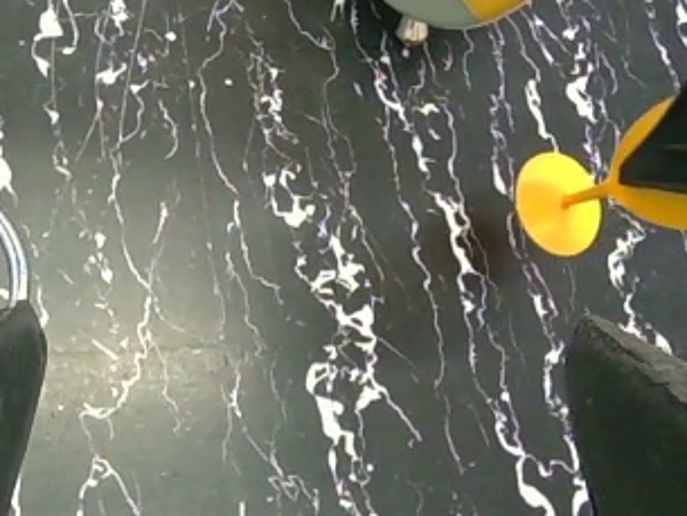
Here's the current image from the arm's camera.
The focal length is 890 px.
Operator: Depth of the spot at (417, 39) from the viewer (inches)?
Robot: Approximately 26.3 in
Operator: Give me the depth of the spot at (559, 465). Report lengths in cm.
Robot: Approximately 64.3 cm
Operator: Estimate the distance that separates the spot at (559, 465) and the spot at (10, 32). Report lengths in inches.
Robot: Approximately 18.6 in
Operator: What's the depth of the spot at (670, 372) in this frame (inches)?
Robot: Approximately 4.5 in
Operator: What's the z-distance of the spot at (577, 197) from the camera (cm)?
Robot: Approximately 60.2 cm
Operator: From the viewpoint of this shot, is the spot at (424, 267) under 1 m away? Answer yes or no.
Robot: Yes
